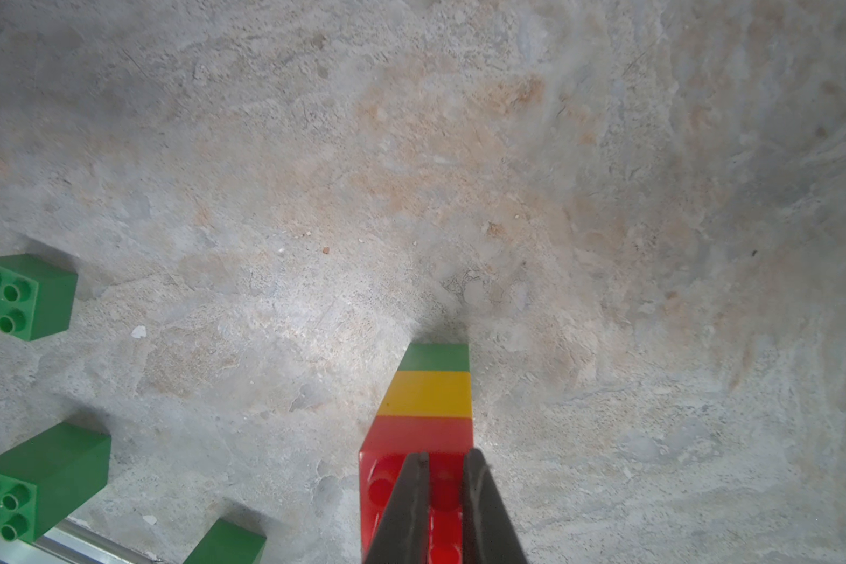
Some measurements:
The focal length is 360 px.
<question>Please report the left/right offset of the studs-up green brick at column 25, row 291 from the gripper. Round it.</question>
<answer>8 inches left</answer>
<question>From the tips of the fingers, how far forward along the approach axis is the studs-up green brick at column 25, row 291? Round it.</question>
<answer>about 4 inches</answer>
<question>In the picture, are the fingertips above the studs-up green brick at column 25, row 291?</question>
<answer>no</answer>
